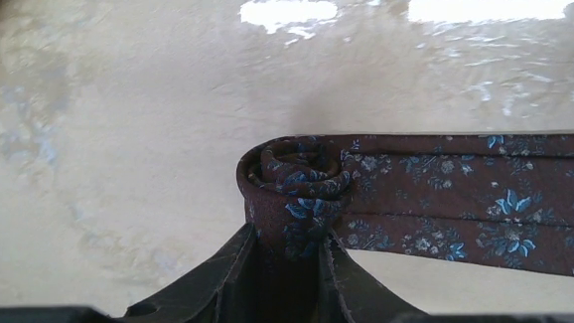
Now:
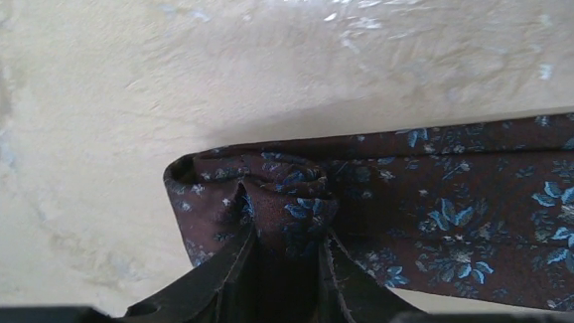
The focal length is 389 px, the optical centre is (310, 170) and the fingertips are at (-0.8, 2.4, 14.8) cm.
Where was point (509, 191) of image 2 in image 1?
[560, 186]
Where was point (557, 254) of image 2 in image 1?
out of view
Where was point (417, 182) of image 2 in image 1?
[490, 175]
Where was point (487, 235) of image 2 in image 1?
[538, 218]
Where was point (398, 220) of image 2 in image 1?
[469, 205]
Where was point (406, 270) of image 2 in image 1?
[467, 246]
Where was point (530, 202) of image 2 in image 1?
out of view
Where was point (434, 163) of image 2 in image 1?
[506, 162]
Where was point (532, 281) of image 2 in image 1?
[563, 255]
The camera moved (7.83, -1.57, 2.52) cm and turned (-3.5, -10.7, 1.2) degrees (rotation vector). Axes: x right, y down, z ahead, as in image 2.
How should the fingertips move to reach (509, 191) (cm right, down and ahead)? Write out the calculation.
Same point in image 1: (560, 186)
Lens distortion: small
Without the rotation = (560, 186) rotated by (3.5, 10.7, -1.2) degrees = (678, 156)
Parallax in x = 678 - 509 = 169 px
Pixels from centre = 678 - 310 = 368 px
Depth = (focal length * move right - pixels from centre * move ahead) / parallax = (389 * 7.83 - 368 * 2.52) / 169 = (3045.87 - 927.36) / 169 = 2118.51 / 169 = 12.5 cm
Right of the camera = (x - centre x) * depth / focal length = (509 - 310) * 12.5 / 389 = 6.4 cm
Down from the camera = (y - centre y) * depth / focal length = (191 - 170) * 12.5 / 389 = 0.7 cm
From the fingertips = (right, down, depth) - fingertips = (6.4, 0.7, 12.5) - (-0.8, 2.4, 14.8) = (7.2, -1.7, -2.3) cm
Would the fingertips close on that exact spot? no
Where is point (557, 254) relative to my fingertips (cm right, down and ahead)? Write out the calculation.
Same point in image 1: out of view, so can't triangulate
Depth: about 13.5 cm
Right of the camera: about 8.7 cm
Down from the camera: about 3.0 cm
From the fingertips = (right, down, depth) - fingertips = (8.7, 3.0, 13.5) - (-0.8, 2.4, 14.8) = (9.5, 0.6, -1.3) cm
Would the fingertips close on that exact spot? no
